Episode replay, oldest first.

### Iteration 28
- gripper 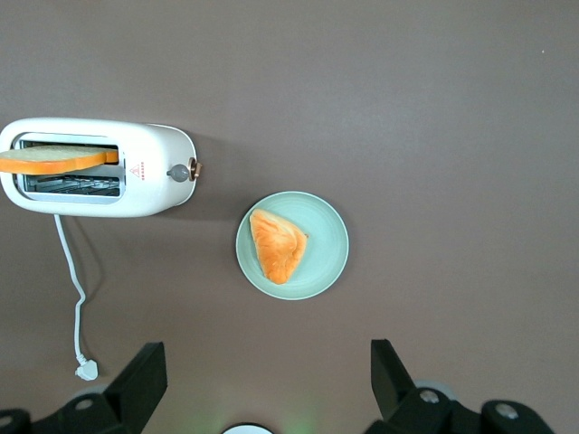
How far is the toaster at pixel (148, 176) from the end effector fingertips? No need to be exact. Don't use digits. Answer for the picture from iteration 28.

Thirty-seven centimetres.


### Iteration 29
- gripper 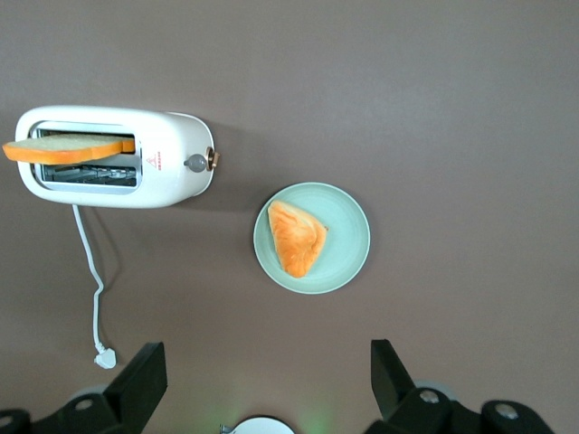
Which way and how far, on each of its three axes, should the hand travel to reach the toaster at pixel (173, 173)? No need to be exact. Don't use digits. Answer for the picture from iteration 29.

Left: fifteen centimetres, up: seven centimetres and forward: thirty centimetres.

